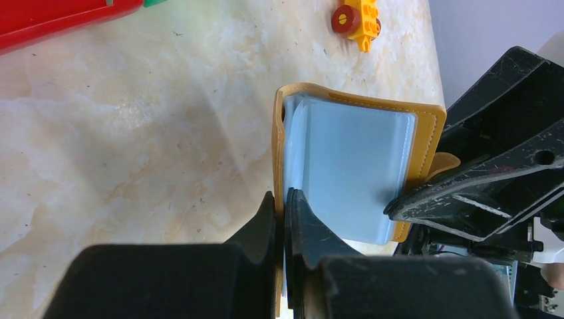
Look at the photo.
The photo places the spot at pixel 263,88 at a depth of 23cm.
The z-distance from the camera to the spot at pixel 15,272 is 12cm.
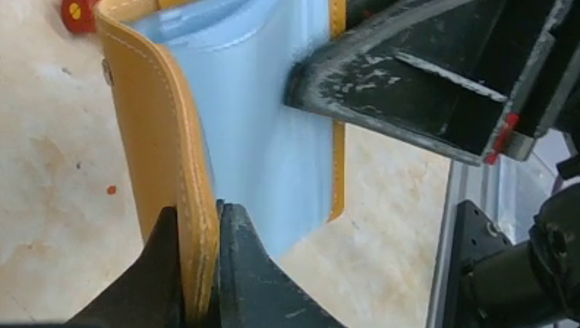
The photo places the spot at pixel 170,84 at a depth of 11cm.
The z-distance from the camera to the spot at pixel 530,5 is 21cm.
